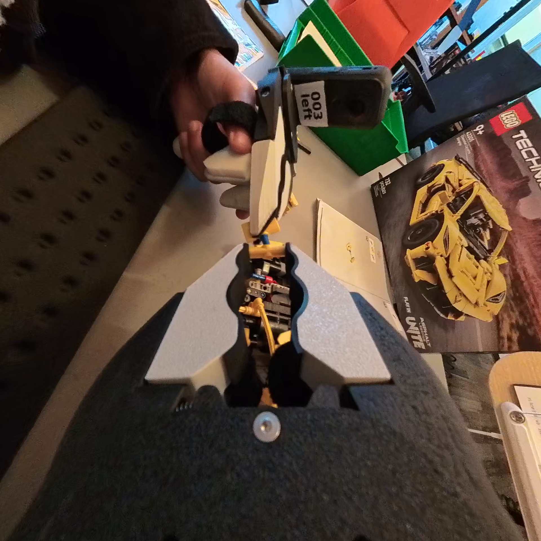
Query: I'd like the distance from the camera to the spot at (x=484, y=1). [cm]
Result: Looks like 334.2 cm.
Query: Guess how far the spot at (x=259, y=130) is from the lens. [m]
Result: 0.157 m or so.
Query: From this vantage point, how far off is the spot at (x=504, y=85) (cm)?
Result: Approximately 90.4 cm.
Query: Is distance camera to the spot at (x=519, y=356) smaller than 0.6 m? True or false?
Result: true
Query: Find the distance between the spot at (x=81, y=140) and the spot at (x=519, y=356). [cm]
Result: Approximately 52.2 cm.
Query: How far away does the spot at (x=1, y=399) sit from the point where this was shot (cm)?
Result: Roughly 12.3 cm.
